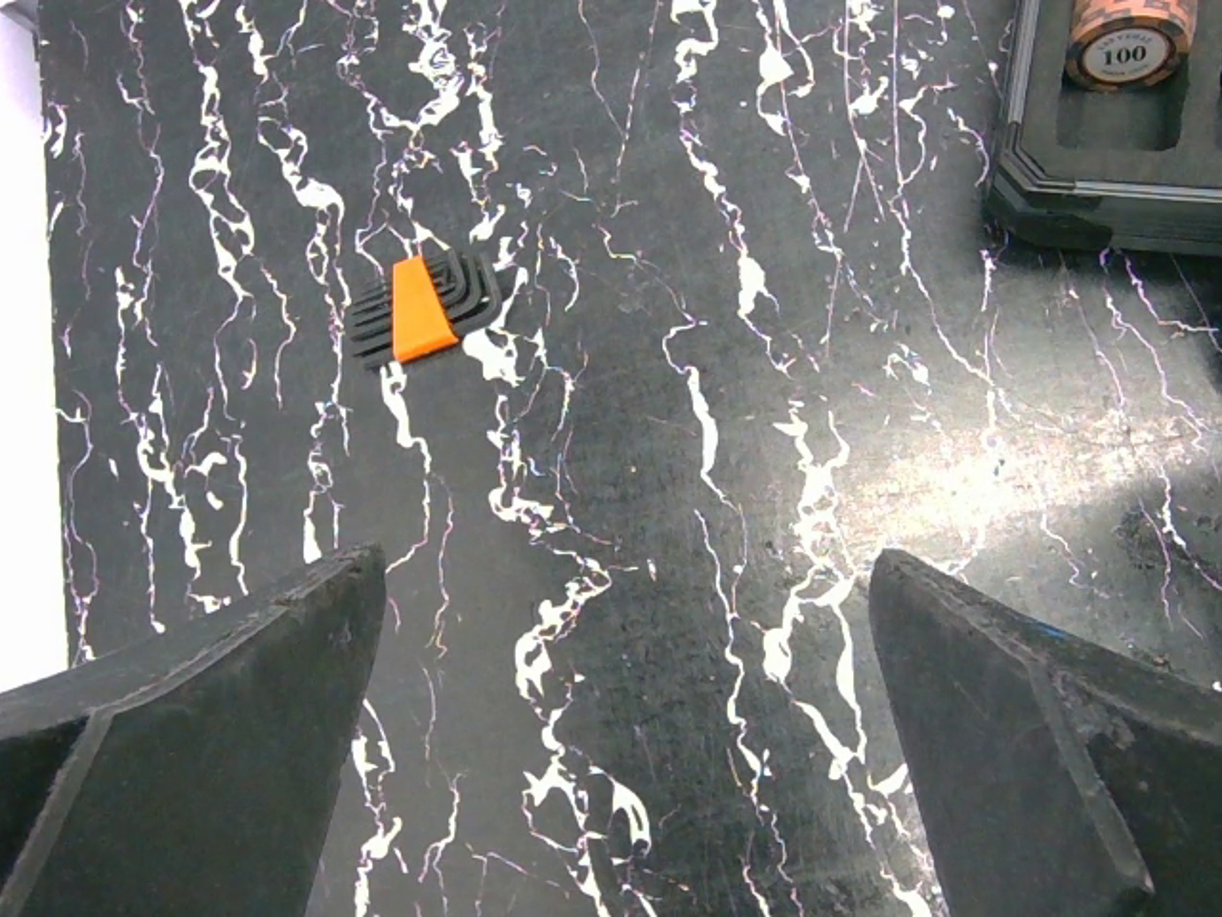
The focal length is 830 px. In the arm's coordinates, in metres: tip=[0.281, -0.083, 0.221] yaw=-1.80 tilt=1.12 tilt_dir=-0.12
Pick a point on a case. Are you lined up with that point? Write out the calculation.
Case: pixel (1188, 167)
Going straight down, the gripper lands at: (743, 619)
Error right in the image ≈ 0.167 m
Error up in the image ≈ 0.150 m
Image right, in the arm's axes = (cos(yaw), sin(yaw)) = (cos(-1.80), sin(-1.80)) = (-0.227, -0.974)
Image up, in the arm's axes = (-sin(yaw), cos(yaw)) = (0.974, -0.227)
Move = error right · image right + error up · image up = 0.167 · (-0.227, -0.974) + 0.150 · (0.974, -0.227) = (0.108, -0.197) m
New position = tip + move = (0.281, -0.083) + (0.108, -0.197) = (0.389, -0.280) m
Distance to move = √(0.108² + (-0.197)²) = 0.225 m
Lined up (within 0.02 m)? 0.225 ≥ 0.02, so no
